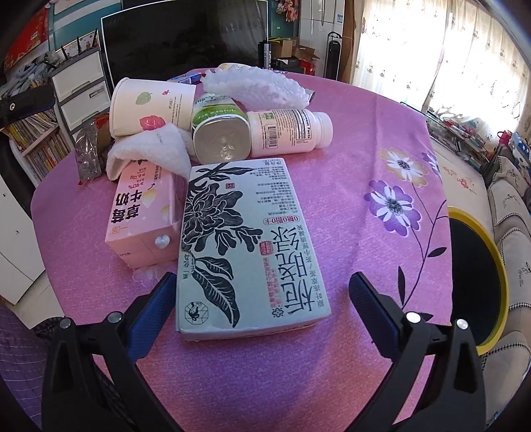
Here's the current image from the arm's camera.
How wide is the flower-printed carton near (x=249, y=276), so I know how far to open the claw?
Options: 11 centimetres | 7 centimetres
7 centimetres
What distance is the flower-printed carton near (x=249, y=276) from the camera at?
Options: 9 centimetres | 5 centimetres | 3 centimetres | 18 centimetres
9 centimetres
